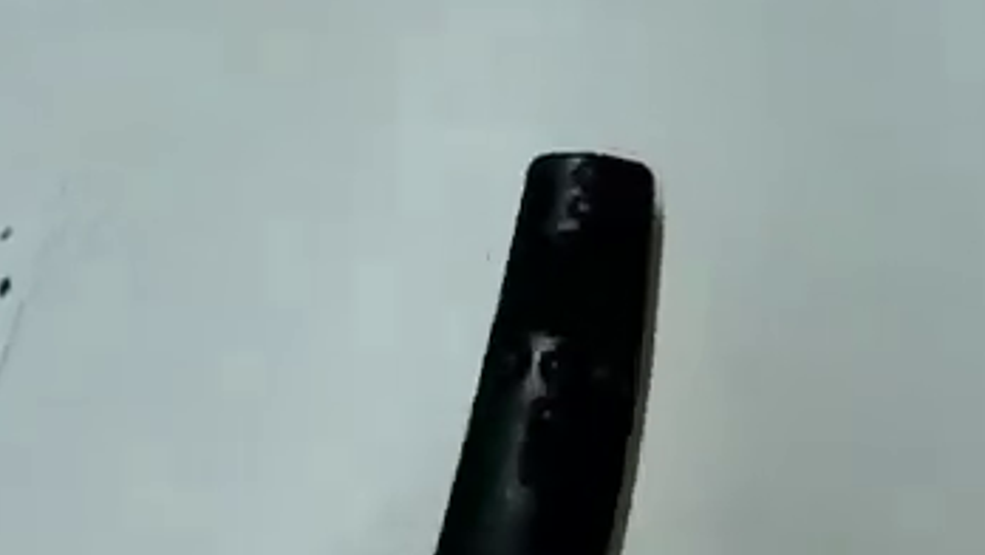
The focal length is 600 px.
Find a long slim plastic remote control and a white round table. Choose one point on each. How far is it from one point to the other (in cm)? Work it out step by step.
Long slim plastic remote control: pixel (542, 428), depth ≈ 13.7 cm
White round table: pixel (853, 151), depth ≈ 16.4 cm
Difference in the image plane ≈ 14.6 cm
Depth difference = 16.4 - 13.7 = 2.7 cm
Straight-line distance = √(difference in the image plane² + depth difference²) = √(14.6² + 2.7²) = 14.8 cm
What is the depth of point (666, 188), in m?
0.17
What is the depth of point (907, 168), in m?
0.16
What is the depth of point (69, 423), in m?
0.18
